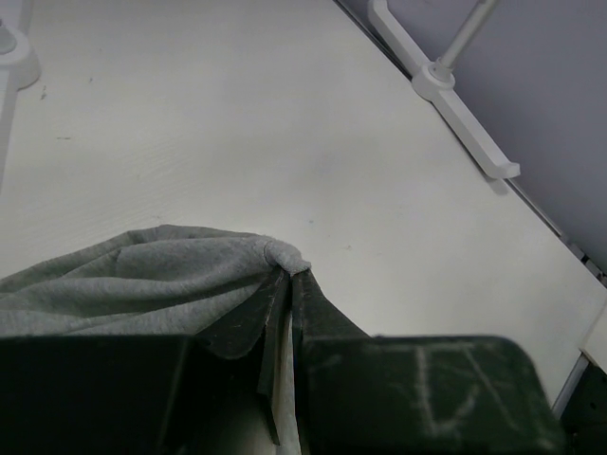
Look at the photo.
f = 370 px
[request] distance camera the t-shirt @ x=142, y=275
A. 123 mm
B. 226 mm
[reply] B.
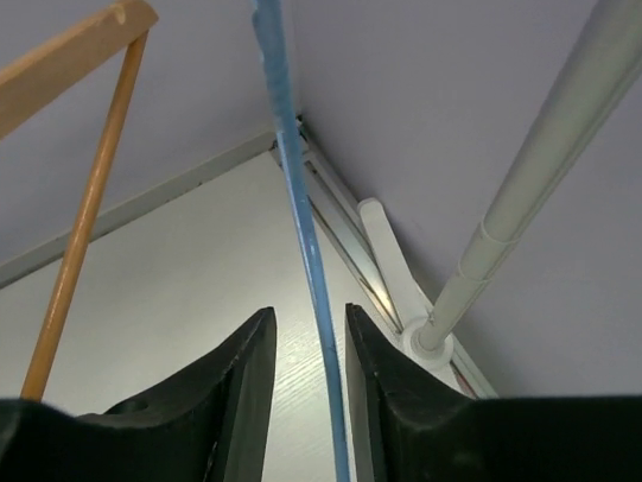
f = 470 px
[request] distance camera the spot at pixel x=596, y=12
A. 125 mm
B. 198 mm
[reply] A.
